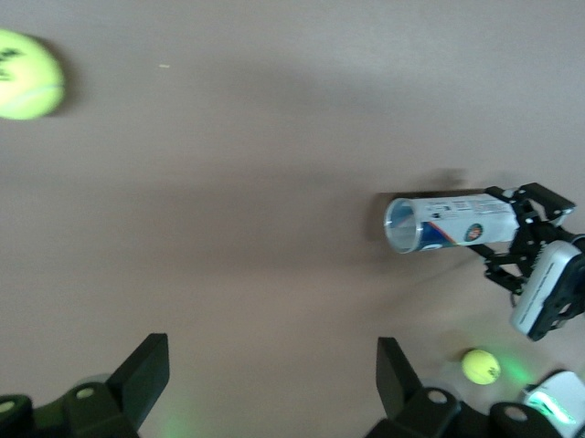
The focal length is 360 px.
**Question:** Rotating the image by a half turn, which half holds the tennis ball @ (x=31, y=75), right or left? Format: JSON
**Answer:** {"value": "right"}

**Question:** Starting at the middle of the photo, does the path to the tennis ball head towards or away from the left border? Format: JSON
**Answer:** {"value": "towards"}

